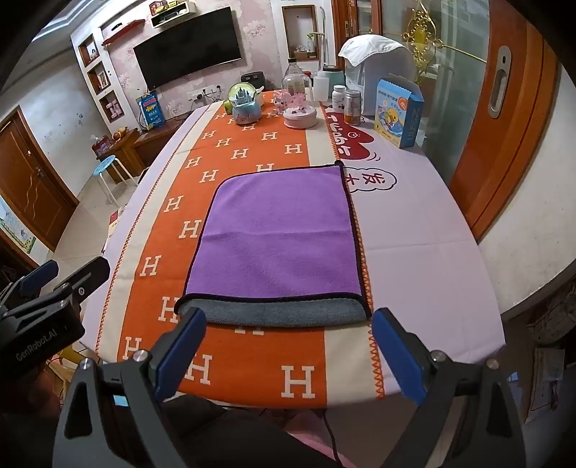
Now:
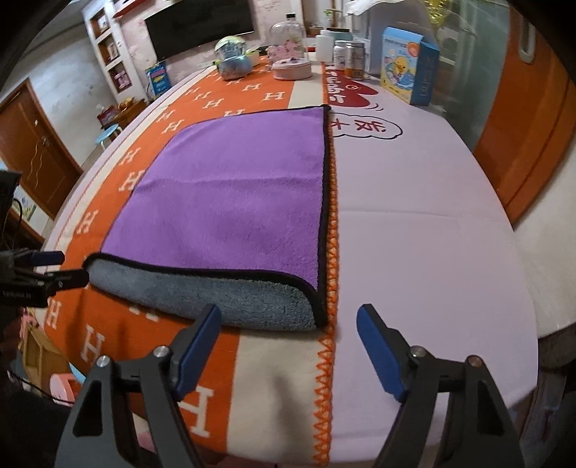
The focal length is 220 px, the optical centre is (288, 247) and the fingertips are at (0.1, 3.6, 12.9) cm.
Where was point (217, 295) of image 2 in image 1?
[310, 309]
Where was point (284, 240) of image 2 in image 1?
[340, 273]
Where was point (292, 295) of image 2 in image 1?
[352, 303]
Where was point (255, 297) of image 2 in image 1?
[333, 307]
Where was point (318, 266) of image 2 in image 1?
[360, 286]
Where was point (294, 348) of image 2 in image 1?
[356, 331]
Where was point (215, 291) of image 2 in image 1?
[309, 308]
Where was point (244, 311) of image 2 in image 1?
[328, 316]
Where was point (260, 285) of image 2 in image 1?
[334, 300]
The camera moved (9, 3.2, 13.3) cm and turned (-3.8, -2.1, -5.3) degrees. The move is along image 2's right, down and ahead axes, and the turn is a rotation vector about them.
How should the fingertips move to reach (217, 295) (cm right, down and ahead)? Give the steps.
In image 1: (310, 309)
Lens distortion: small
Without the rotation = (310, 309) rotated by (3.8, 2.1, 5.3) degrees = (313, 296)
Disparity in x = 313 − 217 = 96 px
Pixels from centre = 313 − 288 = 25 px
Depth = (focal length × move right − pixels from centre × move ahead) ÷ disparity = (220 × 9 − 25 × 13.3) ÷ 96 = (1980 − 332.5) ÷ 96 = 1647.5 ÷ 96 = 17.2 cm
Right of the camera ≈ -5.9 cm
Down from the camera ≈ 3.9 cm
Offset = (right, down, depth) − fingertips = (-5.9, 3.9, 17.2) − (0.1, 3.6, 12.9) = (-6.0, 0.3, 4.3) cm
Between the fingers? no
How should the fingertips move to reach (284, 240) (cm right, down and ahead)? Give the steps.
In image 1: (340, 273)
Lens distortion: small
Without the rotation = (340, 273) rotated by (3.8, 2.1, 5.3) degrees = (346, 264)
Disparity in x = 346 − 284 = 62 px
Pixels from centre = 346 − 288 = 58 px
Depth = (focal length × move right − pixels from centre × move ahead) ÷ disparity = (220 × 9 − 58 × 13.3) ÷ 62 = (1980 − 771.4) ÷ 62 = 1208.6 ÷ 62 = 19.5 cm
Right of the camera = (x − centre x) × depth ÷ focal length = (284 − 288) × 19.5 ÷ 220 = -0.4 cm
Down from the camera = (y − centre y) × depth ÷ focal length = (240 − 247) × 19.5 ÷ 220 = -0.6 cm
Offset = (right, down, depth) − fingertips = (-0.4, -0.6, 19.5) − (0.1, 3.6, 12.9) = (-0.5, -4.2, 6.6) cm
Between the fingers? no
